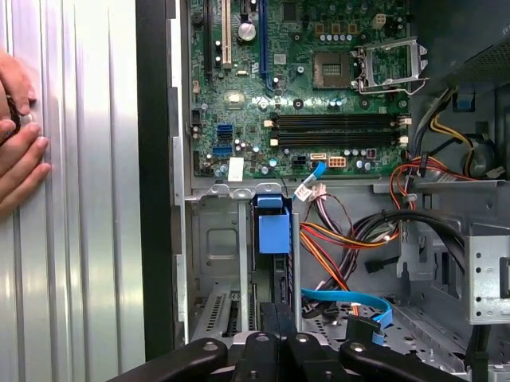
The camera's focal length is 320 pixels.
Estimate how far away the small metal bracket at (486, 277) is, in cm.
21.8
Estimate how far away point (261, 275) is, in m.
0.219
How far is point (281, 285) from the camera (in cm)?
22.0
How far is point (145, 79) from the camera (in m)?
0.195
